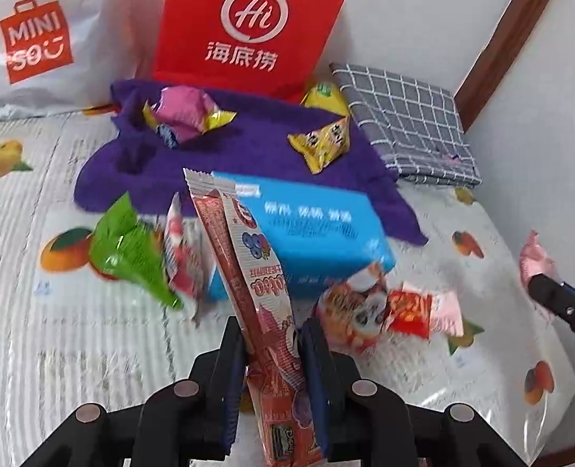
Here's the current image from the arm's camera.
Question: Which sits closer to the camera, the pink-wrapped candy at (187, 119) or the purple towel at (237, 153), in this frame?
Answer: The pink-wrapped candy, it seems.

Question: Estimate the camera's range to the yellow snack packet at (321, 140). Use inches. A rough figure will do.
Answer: 16 inches or so.

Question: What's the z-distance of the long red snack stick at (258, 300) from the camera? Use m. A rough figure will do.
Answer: It's roughly 0.11 meters from the lens.

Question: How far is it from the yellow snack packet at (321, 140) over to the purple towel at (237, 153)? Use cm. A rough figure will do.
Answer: roughly 11 centimeters

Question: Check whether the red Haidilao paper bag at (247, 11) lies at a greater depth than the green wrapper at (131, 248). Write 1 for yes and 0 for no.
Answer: 1

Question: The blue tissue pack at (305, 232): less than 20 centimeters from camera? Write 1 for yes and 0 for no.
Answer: 0

